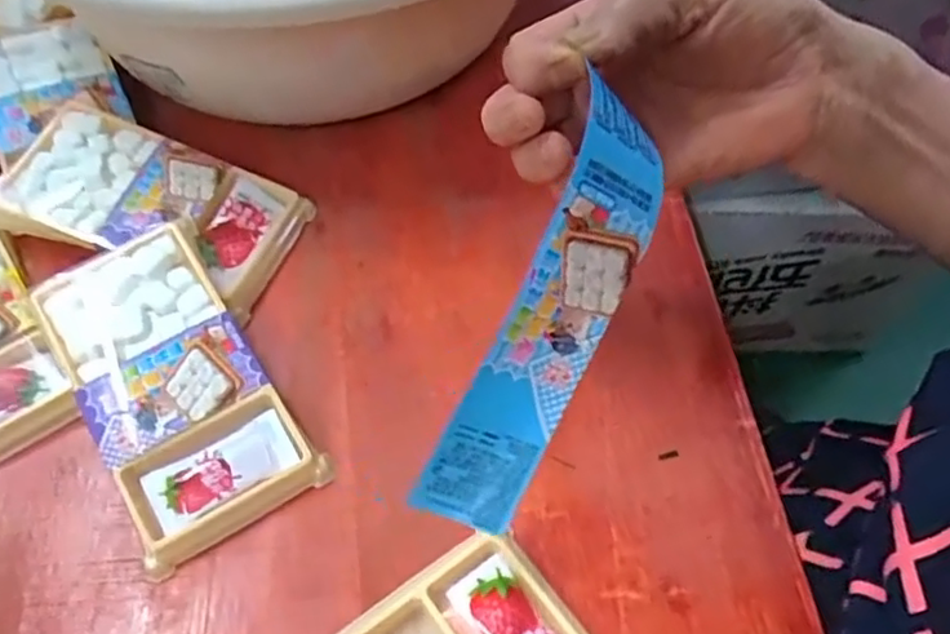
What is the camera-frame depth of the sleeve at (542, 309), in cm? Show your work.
Opposite edges: (635, 117), (464, 524)
Real size parallel to the image plane ~ 13.9 cm
Size in the image = sqrt((635 - 464)**2 + (524 - 117)**2) = 441 px
Focal length ~ 770 px
Distance = focal length * real size / size in the image = 770 * 13.9 / 441 = 24.3 cm
